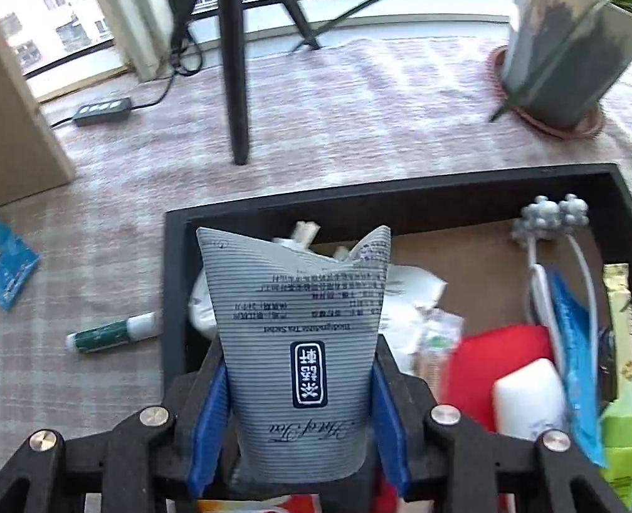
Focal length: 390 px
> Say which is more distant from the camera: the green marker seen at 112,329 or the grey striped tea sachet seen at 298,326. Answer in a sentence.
From the camera's viewpoint, the farther of the green marker seen at 112,329 and the grey striped tea sachet seen at 298,326 is the green marker.
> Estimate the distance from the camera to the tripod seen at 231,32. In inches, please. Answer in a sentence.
The z-distance from the camera to the tripod seen at 231,32 is 7.8 in.
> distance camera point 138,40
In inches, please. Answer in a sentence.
The distance between the lens and point 138,40 is 10.7 in.
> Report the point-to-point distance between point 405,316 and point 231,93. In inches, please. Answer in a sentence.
The 3D distance between point 405,316 and point 231,93 comes to 6.7 in.
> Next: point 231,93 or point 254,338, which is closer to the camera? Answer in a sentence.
Of the two, point 231,93 and point 254,338, the one nearest the camera is point 254,338.
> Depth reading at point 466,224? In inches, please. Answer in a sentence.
Looking through the camera, point 466,224 is about 9.6 in away.
